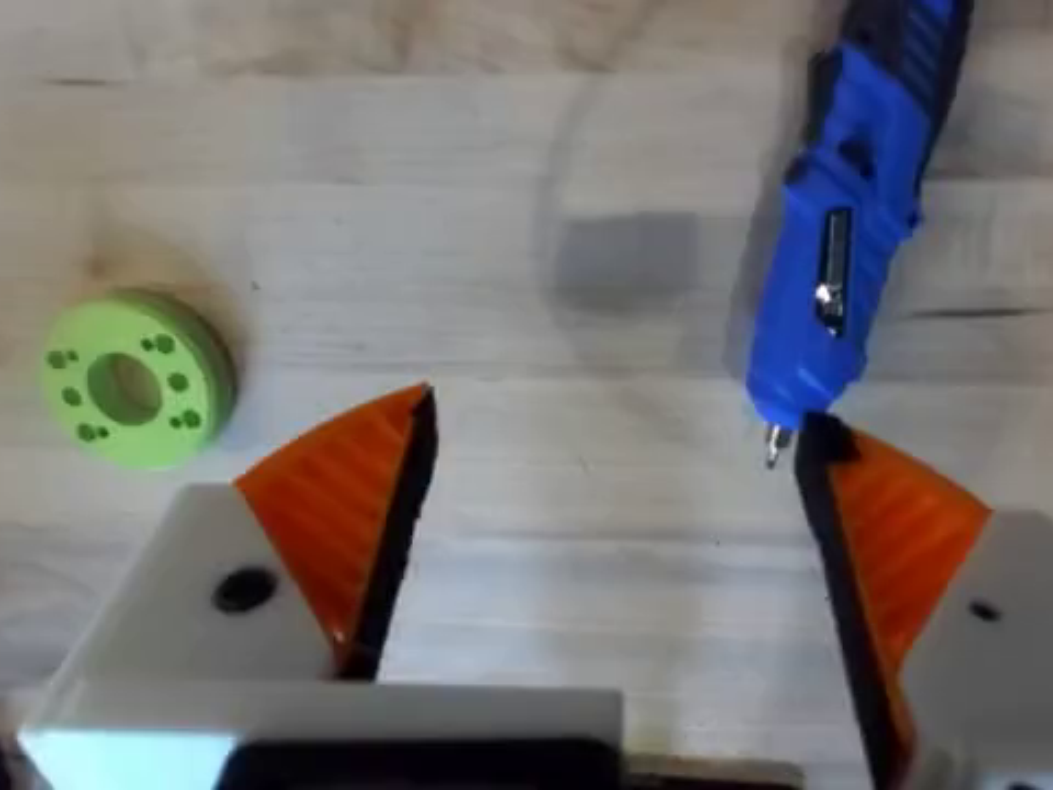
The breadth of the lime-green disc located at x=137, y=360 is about 89 mm.
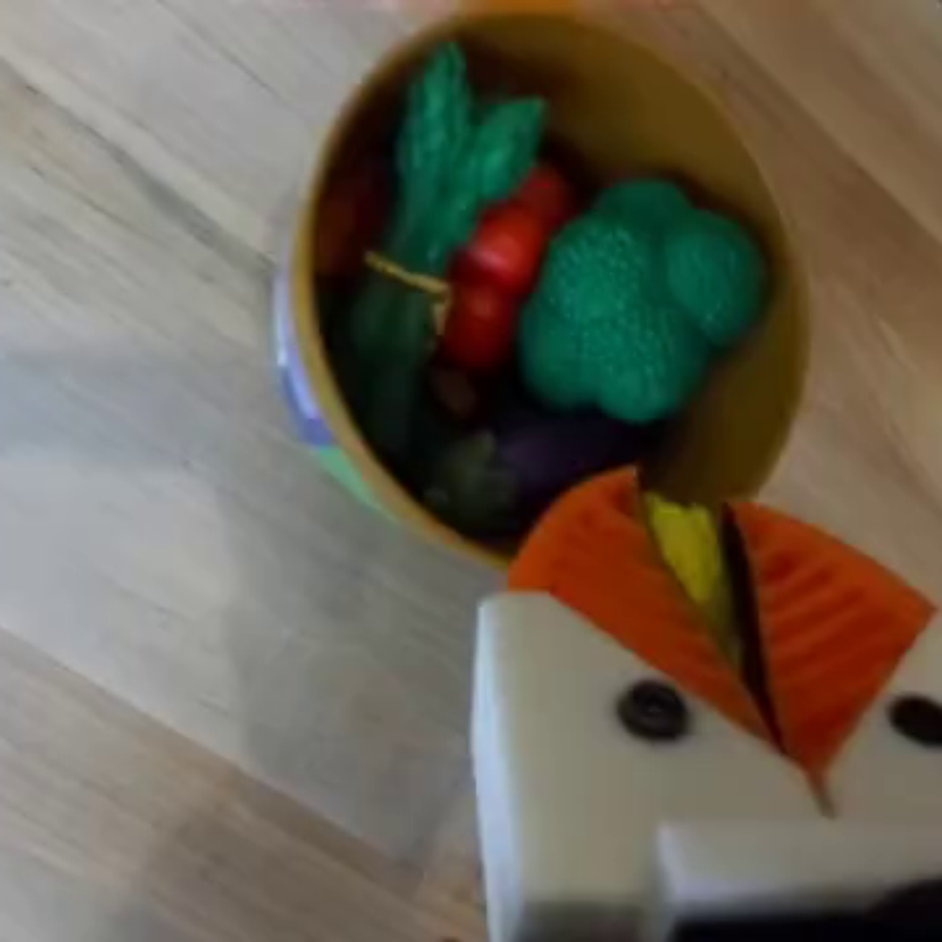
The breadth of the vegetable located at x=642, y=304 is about 65 mm.
